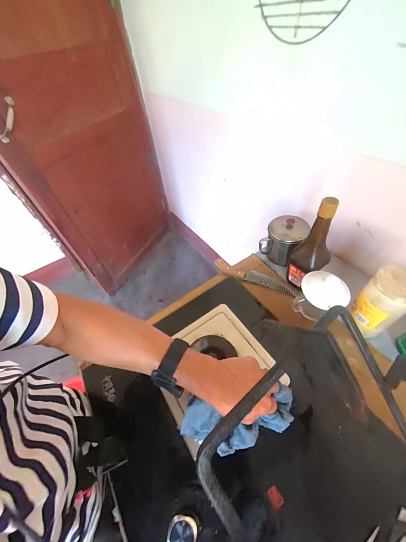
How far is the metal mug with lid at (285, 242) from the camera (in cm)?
65.9
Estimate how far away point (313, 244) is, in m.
0.488
